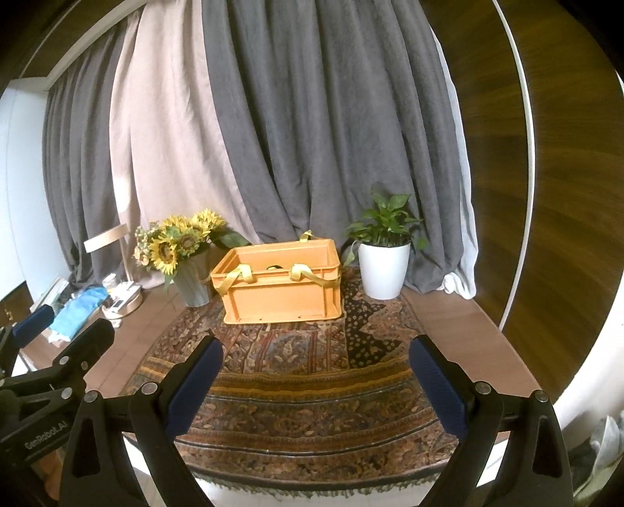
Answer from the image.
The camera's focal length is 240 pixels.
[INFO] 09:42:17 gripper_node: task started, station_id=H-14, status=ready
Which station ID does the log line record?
H-14
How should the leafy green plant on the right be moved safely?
Hold it by the sides of its pot and keep it upright so the leaves aren't damaged.
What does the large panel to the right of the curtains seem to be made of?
Dark brown wood
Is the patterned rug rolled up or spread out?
The rug is spread out flat.
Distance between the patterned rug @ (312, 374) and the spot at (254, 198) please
roughly 21 inches
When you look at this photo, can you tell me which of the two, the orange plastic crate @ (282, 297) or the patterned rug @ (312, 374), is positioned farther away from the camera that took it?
the orange plastic crate
